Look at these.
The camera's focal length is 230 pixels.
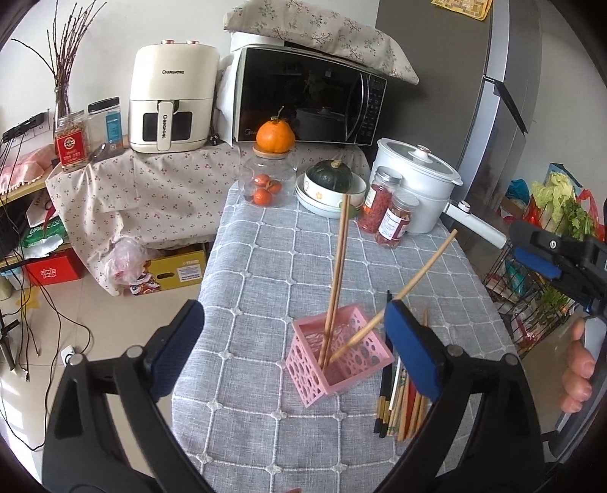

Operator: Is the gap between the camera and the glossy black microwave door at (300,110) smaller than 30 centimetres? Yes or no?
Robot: No.
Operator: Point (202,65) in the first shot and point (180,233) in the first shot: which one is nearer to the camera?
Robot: point (202,65) in the first shot
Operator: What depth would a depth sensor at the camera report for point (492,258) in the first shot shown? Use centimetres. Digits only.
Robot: 96.7
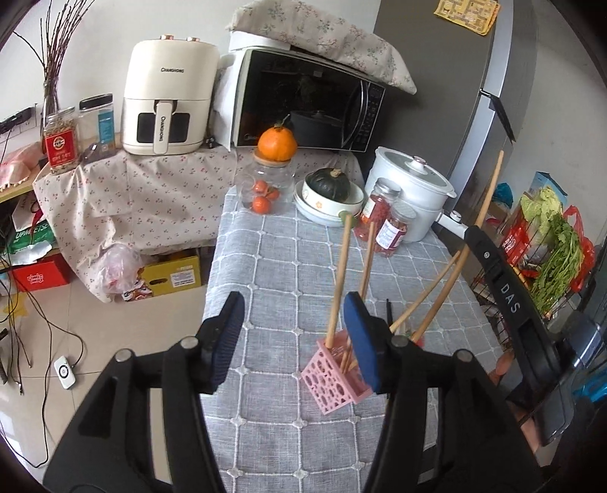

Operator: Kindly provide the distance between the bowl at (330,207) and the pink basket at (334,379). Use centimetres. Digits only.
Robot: 36.2
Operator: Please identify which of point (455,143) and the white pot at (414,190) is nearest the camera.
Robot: white pot at (414,190)
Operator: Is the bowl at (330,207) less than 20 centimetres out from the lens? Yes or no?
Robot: No.
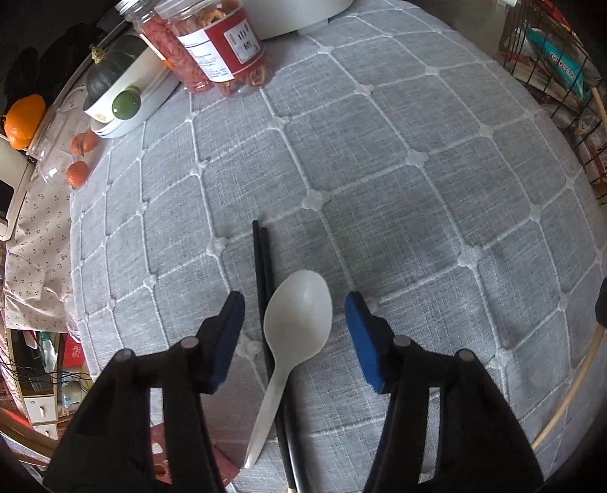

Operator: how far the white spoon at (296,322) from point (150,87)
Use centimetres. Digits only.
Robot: 26.2
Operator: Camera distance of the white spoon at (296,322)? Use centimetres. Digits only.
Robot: 11.6
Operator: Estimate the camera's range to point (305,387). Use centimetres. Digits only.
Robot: 11.5
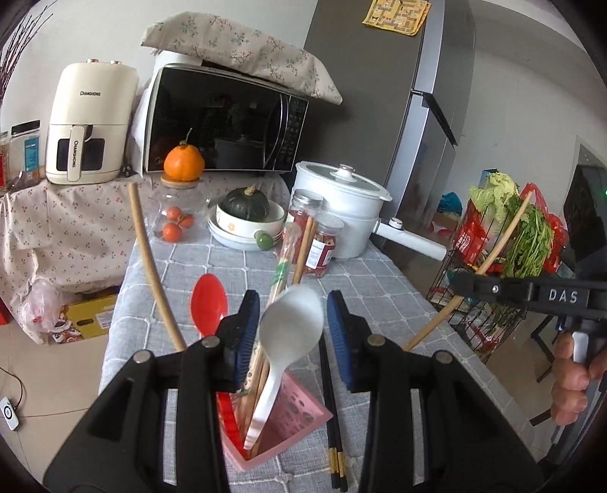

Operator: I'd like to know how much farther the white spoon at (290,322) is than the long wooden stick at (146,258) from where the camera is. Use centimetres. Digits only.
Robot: 2.4
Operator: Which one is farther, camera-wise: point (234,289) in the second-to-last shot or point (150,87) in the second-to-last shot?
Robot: point (150,87) in the second-to-last shot
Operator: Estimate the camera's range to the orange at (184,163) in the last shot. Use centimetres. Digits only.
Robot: 37.0
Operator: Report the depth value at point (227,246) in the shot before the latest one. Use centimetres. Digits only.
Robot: 14.8
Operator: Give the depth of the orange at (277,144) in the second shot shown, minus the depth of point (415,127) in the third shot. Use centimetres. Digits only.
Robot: 29.9
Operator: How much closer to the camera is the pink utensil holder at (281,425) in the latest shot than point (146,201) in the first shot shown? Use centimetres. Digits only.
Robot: 33.6
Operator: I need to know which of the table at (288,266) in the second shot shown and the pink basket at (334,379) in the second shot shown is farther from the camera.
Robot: table
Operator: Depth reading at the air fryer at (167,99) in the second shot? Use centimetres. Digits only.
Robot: 38.6
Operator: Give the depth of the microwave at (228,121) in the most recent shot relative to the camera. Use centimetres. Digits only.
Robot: 50.4
